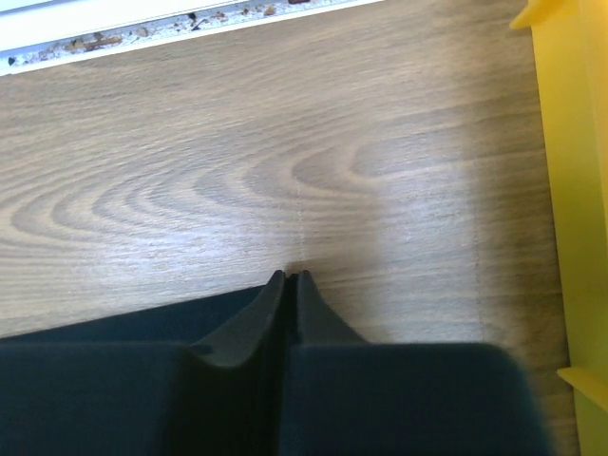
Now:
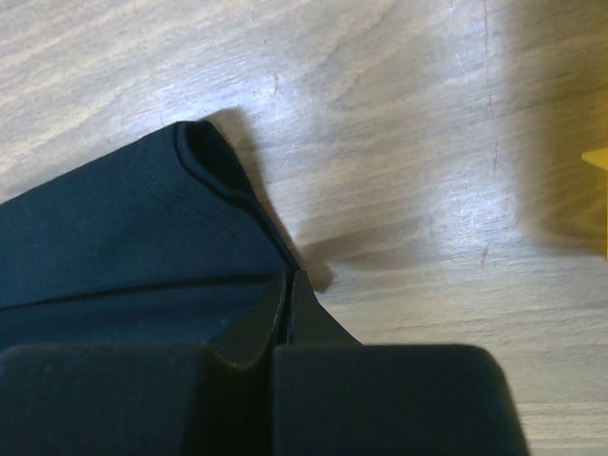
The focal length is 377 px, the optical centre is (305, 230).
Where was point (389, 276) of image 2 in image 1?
out of view
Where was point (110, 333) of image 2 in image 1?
out of view
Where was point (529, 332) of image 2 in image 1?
out of view
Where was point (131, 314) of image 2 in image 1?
out of view
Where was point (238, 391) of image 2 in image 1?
on the gripper
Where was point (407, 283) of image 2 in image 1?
out of view
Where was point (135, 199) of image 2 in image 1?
out of view
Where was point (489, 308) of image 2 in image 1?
out of view
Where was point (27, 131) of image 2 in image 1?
out of view
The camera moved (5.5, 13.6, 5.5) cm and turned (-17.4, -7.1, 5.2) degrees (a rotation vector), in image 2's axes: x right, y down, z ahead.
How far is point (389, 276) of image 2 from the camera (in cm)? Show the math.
In image 1: out of view, so can't triangulate
Estimated depth ≈ 15.9 cm
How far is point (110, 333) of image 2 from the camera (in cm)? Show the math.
In image 1: out of view, so can't triangulate
Estimated depth ≈ 20.1 cm
